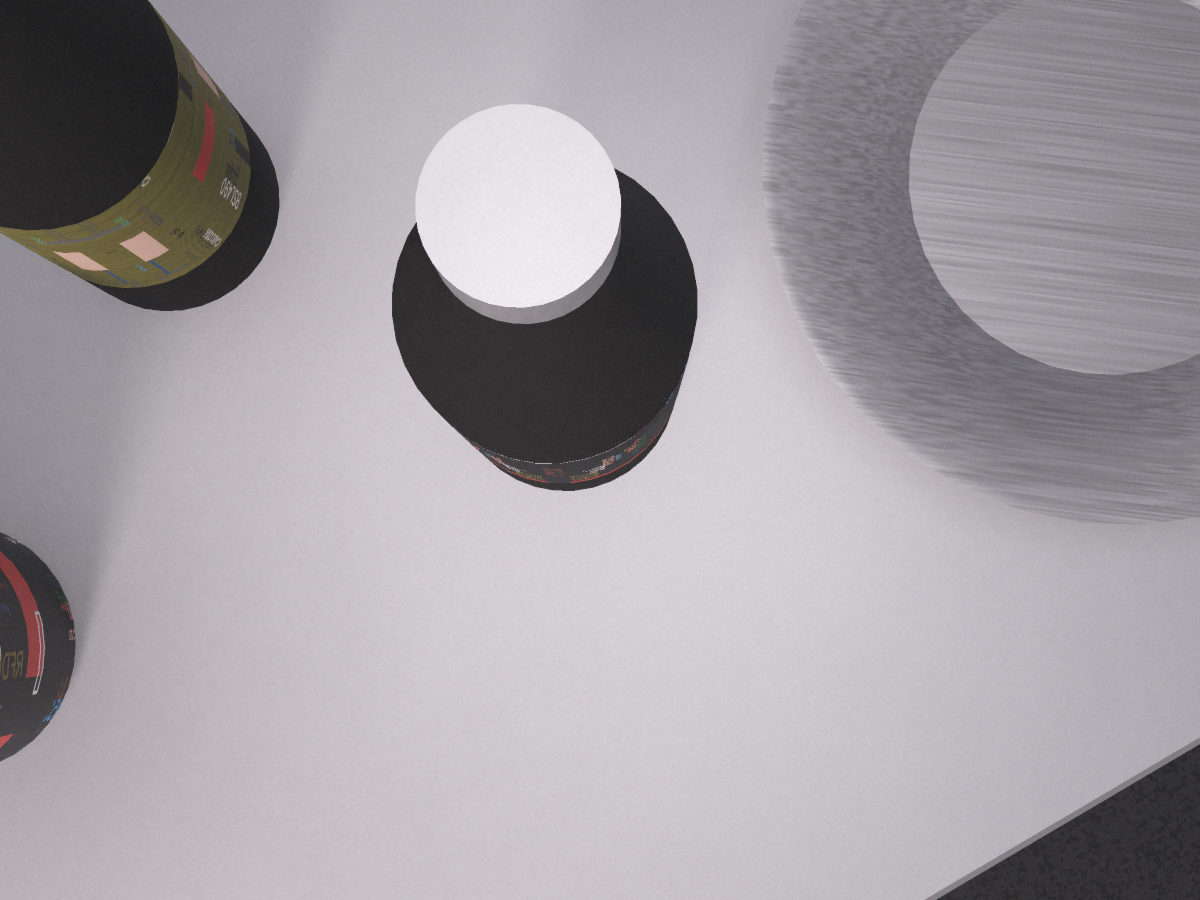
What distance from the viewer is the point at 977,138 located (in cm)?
49.9

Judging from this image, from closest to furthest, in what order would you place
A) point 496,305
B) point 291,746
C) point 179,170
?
point 496,305, point 179,170, point 291,746

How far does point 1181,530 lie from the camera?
495 mm

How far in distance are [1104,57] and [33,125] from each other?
0.955 feet

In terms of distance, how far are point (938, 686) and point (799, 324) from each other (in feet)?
0.340

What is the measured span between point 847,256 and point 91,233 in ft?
0.647

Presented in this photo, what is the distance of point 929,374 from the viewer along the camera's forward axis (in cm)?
48.7

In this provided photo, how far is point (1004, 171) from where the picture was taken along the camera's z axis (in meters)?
0.498

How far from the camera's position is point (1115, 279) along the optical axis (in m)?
0.496

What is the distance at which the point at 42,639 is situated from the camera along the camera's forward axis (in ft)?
1.520

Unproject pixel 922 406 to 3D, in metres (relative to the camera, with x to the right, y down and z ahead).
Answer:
(0.084, -0.011, 0.484)

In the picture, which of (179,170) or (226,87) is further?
(226,87)

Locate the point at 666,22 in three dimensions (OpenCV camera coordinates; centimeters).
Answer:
(1.8, -11.7, 50.6)

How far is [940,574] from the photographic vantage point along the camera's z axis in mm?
494

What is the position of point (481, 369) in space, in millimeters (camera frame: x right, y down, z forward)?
(-21, -14, 331)

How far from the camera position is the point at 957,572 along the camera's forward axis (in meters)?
0.494

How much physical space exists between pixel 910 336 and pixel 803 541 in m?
0.061

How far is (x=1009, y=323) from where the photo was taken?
49.5 centimetres

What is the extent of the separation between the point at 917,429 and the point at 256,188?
0.182 metres

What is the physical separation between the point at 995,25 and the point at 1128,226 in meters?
0.065

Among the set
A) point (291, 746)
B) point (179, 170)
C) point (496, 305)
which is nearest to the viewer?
point (496, 305)

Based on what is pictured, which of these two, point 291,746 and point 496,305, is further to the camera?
point 291,746

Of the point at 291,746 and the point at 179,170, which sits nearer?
the point at 179,170
